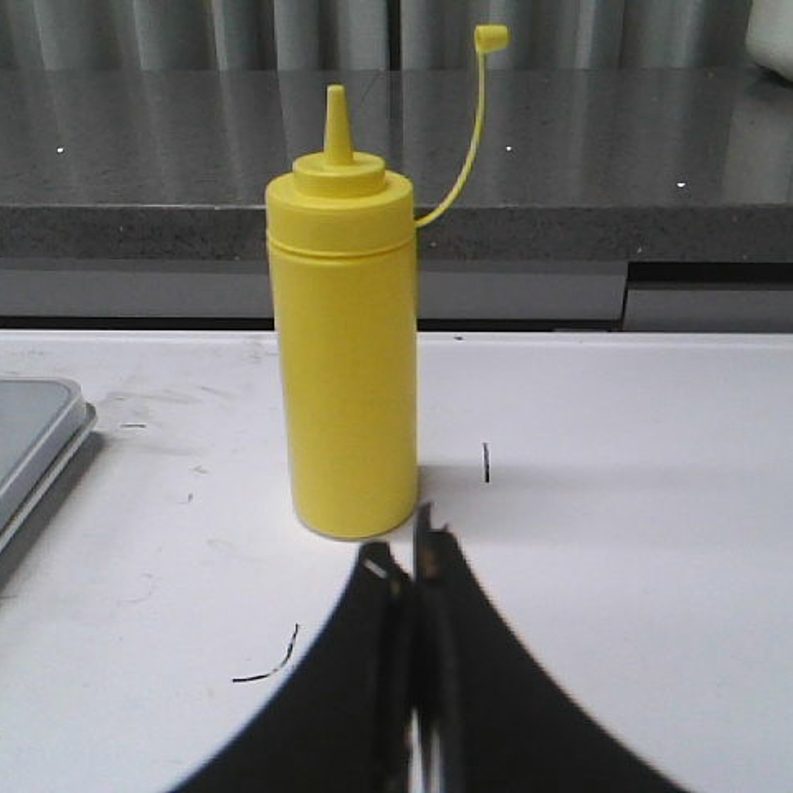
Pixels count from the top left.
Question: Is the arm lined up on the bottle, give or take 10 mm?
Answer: No

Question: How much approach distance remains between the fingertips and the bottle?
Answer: Something like 218 mm.

